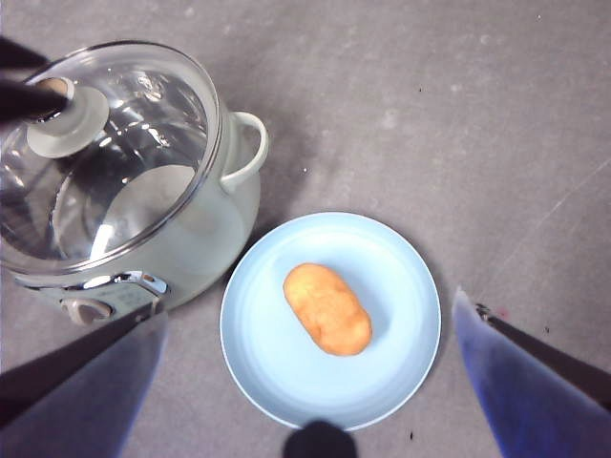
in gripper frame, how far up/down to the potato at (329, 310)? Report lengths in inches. Down by 4.7 inches
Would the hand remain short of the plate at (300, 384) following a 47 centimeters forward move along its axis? No
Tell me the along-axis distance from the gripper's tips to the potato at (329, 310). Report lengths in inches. 7.5 inches
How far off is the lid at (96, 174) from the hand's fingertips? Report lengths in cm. 42.1 centimeters
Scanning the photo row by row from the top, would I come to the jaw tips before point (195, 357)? Yes
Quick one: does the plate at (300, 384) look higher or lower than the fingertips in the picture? Lower
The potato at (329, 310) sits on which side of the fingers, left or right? Right
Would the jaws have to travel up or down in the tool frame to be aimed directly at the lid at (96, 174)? Down
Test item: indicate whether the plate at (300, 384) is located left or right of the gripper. Left
